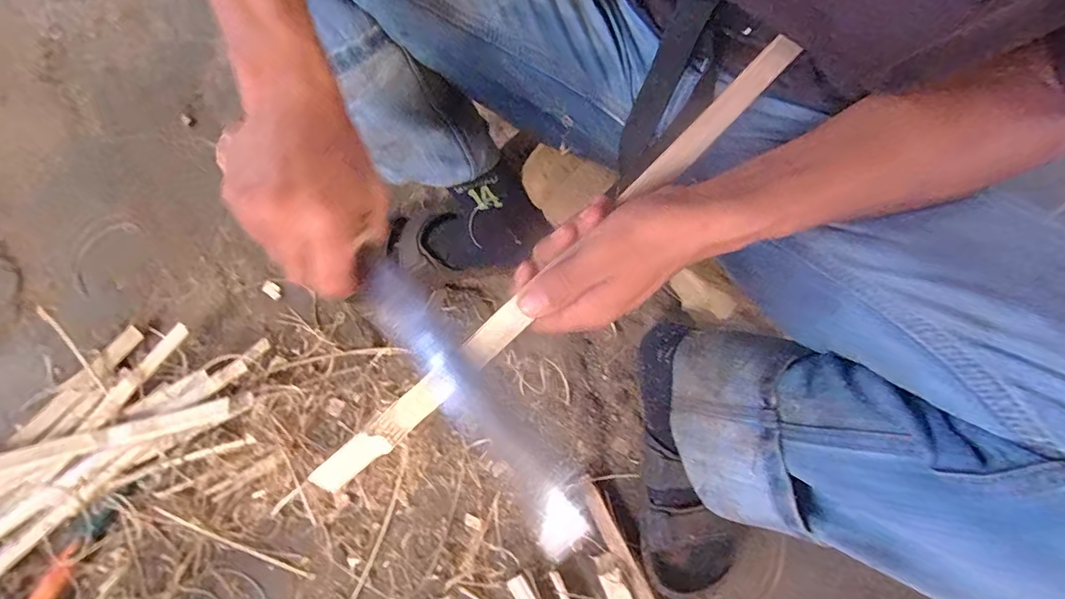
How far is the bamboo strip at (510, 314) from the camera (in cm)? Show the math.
Endpoints: (323, 491), (797, 43)
Real size: about 38.2 cm
Size in pixels = sqrt((797 - 323)^2 + (491 - 43)^2) = 652 px
Focal length: about 500 px
Depth = focal length * real size / size in pixels = 500 * 38.2 / 652 = 29.3 cm
